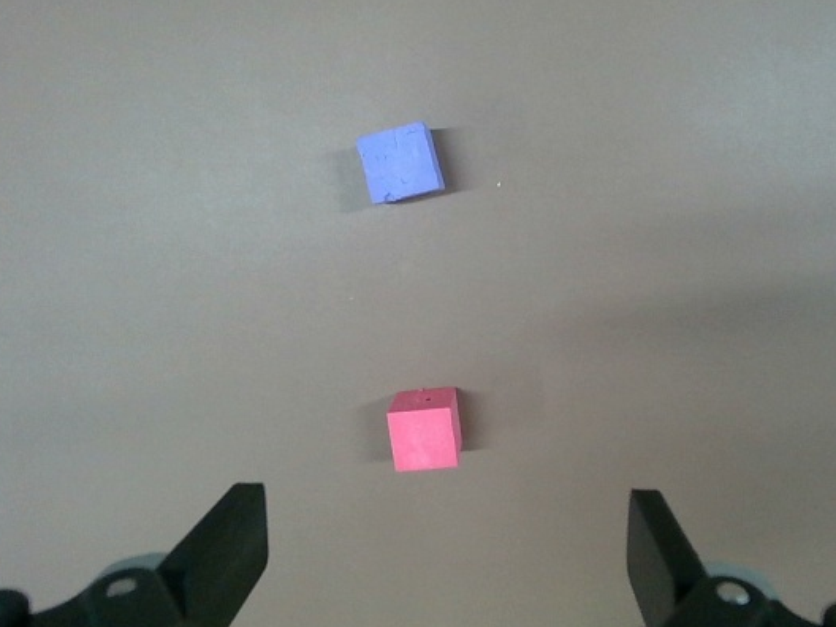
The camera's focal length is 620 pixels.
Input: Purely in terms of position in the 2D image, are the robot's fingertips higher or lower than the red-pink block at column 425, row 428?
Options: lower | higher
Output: lower
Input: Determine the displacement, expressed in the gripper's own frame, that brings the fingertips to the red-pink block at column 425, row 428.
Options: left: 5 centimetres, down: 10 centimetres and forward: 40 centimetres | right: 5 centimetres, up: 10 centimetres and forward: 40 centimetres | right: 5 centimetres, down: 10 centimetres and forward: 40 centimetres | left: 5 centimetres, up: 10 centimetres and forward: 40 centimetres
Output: left: 5 centimetres, down: 10 centimetres and forward: 40 centimetres
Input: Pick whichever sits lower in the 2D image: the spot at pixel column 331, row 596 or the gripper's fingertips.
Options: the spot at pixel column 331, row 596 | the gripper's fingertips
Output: the spot at pixel column 331, row 596
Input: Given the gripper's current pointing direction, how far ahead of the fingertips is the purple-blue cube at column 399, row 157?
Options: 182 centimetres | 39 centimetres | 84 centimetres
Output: 39 centimetres
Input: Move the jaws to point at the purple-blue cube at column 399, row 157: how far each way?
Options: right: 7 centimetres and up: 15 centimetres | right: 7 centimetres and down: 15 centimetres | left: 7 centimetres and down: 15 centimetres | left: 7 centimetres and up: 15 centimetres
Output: left: 7 centimetres and up: 15 centimetres
